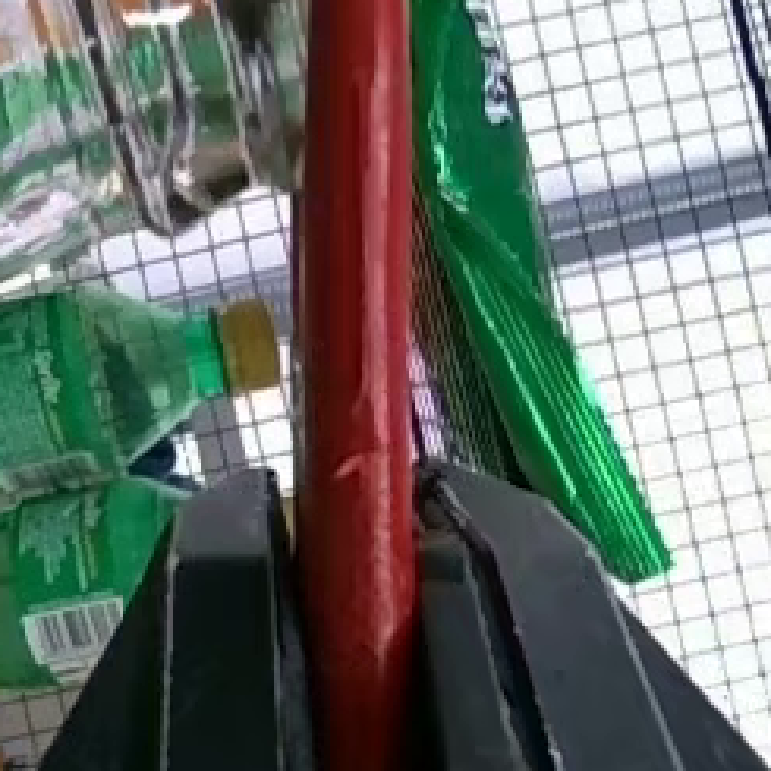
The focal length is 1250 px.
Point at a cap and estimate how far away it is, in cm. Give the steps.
Position in the image: (247, 338)
Edge pixels: (238, 302), (258, 388)
Apparent size = √((258 − 238)² + (388 − 302)²) = 88 px
Physical size ≈ 2.9 cm
Depth = focal length × physical size / apparent size = 1250 × 2.9 / 88 = 41.2 cm
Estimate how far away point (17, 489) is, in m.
0.37
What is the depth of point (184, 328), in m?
0.40
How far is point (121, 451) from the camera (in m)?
0.38
